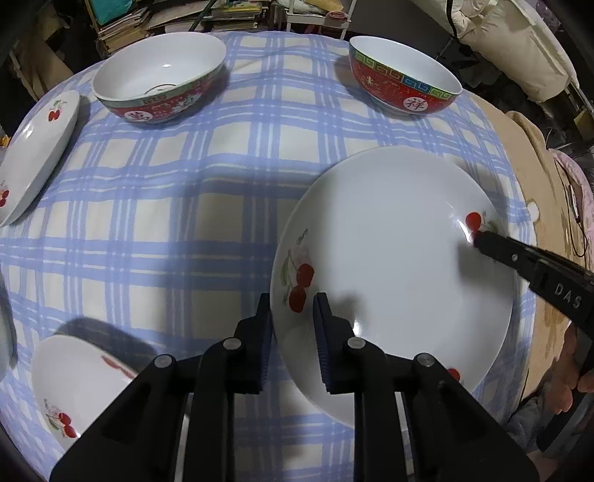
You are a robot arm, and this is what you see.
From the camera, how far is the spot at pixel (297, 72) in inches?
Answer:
6.8
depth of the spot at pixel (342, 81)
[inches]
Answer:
7.2
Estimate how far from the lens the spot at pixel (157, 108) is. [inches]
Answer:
4.6
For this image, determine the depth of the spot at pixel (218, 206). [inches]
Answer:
5.3
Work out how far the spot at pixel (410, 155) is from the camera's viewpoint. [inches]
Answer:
5.3
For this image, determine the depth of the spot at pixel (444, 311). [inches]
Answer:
5.6
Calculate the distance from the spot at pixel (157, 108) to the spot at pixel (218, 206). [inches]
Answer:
3.4
